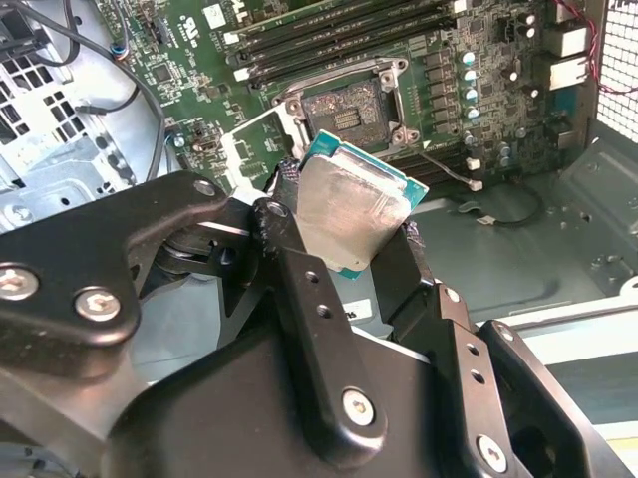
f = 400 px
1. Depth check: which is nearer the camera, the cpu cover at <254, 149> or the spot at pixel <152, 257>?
The spot at pixel <152, 257>
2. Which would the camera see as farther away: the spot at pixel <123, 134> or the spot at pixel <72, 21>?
The spot at pixel <123, 134>
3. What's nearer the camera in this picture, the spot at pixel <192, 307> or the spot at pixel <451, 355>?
The spot at pixel <451, 355>
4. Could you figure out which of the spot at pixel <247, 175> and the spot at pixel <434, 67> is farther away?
The spot at pixel <247, 175>
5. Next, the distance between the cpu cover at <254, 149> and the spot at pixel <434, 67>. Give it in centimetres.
14.9 centimetres
